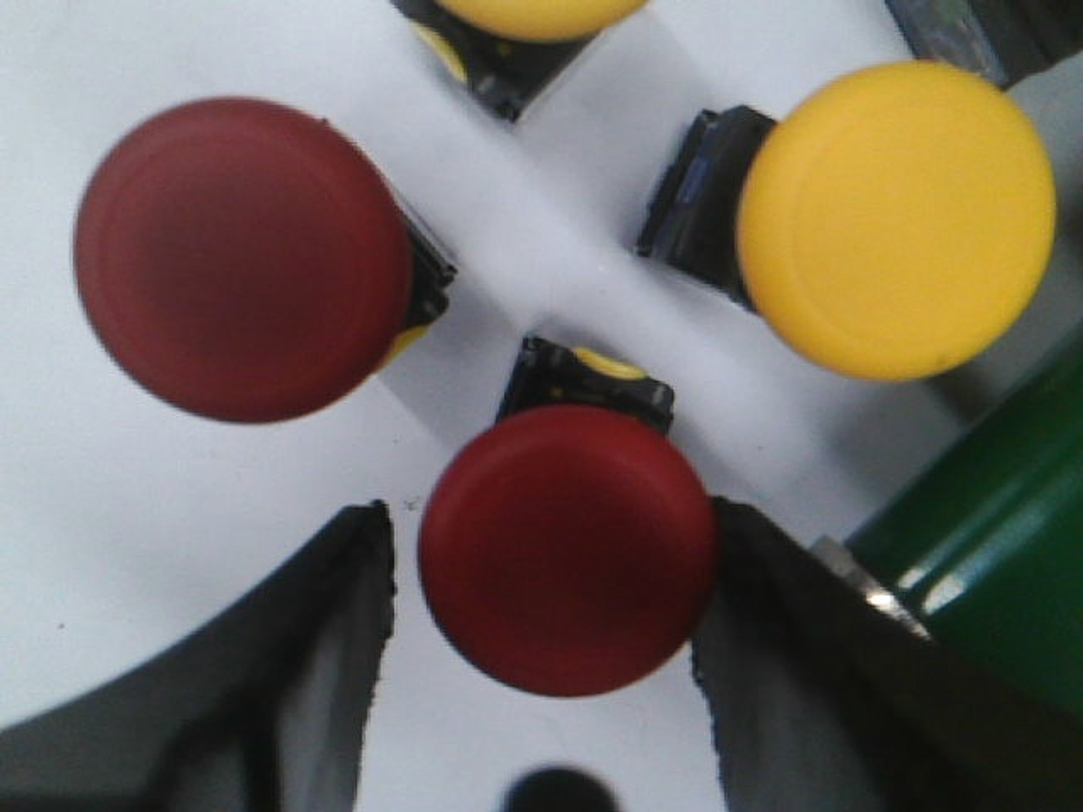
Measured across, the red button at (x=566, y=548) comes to 3.8 centimetres.
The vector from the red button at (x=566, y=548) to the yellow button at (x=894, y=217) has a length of 5.7 centimetres.
